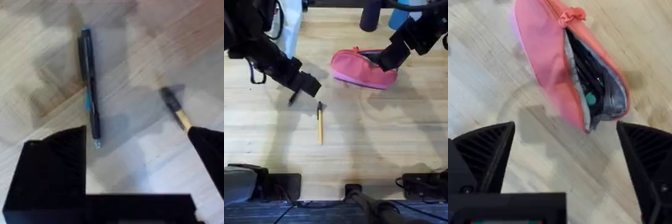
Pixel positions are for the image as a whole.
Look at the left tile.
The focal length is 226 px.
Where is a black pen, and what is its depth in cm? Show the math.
Location: (89, 84)
Endpoints: (83, 28), (94, 140)
Apparent size = sqrt((94 - 83)**2 + (140 - 28)**2) = 113 px
Physical size ~ 13.1 cm
Distance from the camera = focal length * physical size / apparent size = 226 * 13.1 / 113 = 26.2 cm
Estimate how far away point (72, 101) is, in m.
0.271
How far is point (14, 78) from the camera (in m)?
0.254
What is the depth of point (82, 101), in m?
0.272
